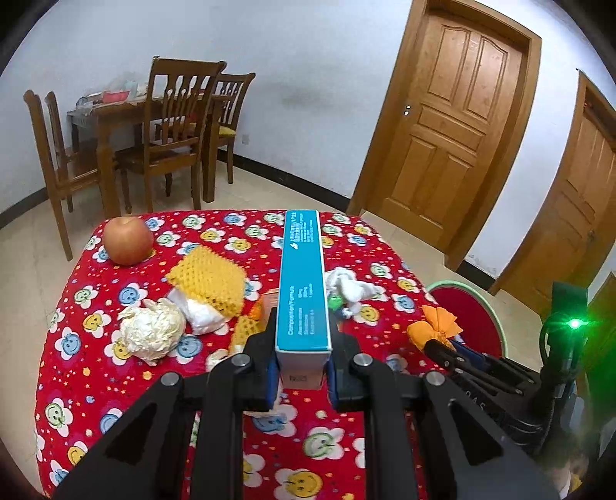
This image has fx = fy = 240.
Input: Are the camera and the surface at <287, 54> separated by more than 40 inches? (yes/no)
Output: Yes
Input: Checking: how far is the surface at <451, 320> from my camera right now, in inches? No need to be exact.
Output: 9 inches
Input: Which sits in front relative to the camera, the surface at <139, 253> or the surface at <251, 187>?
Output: The surface at <139, 253>
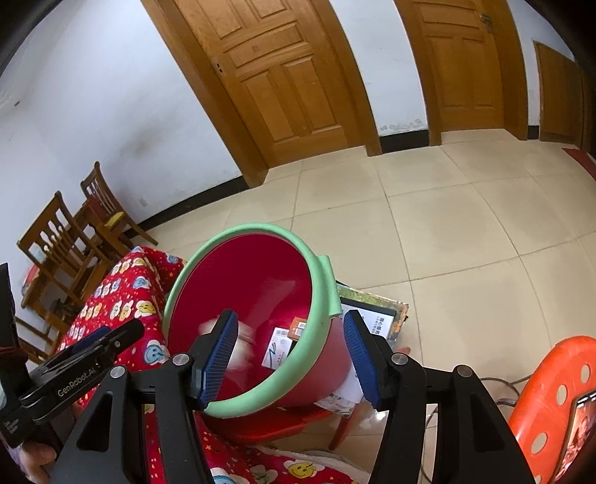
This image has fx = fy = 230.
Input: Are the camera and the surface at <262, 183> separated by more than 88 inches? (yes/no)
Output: No
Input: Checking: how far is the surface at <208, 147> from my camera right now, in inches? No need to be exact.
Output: 57 inches
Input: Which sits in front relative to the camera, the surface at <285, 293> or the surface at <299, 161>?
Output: The surface at <285, 293>
